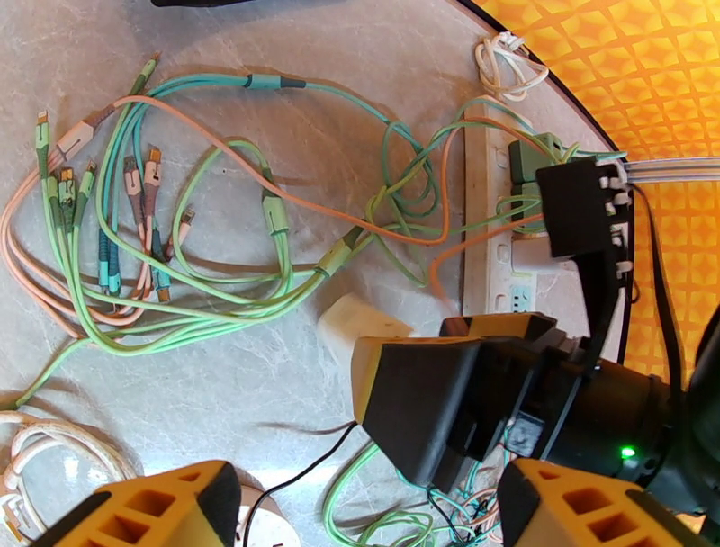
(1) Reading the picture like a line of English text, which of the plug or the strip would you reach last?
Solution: The strip
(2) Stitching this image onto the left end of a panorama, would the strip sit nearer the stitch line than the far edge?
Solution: Yes
